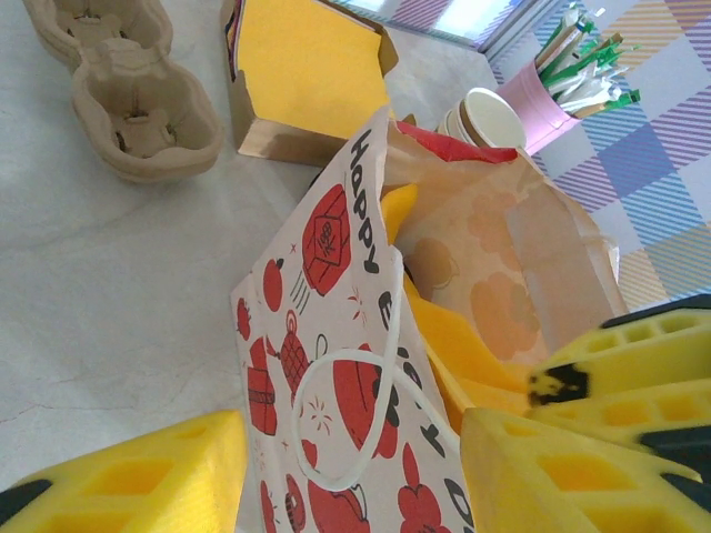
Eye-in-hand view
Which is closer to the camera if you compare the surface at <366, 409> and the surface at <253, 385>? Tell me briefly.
The surface at <366, 409>.
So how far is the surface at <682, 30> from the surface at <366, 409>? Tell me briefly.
Just about 761 millimetres.
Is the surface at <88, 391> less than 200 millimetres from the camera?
no
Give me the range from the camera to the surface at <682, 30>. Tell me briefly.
633 millimetres or so.
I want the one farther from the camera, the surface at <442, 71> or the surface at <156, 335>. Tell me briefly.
The surface at <442, 71> is the farther one.
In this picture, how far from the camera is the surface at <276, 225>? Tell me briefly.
It's 445 millimetres away.
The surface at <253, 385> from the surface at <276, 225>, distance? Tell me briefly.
About 170 millimetres apart.
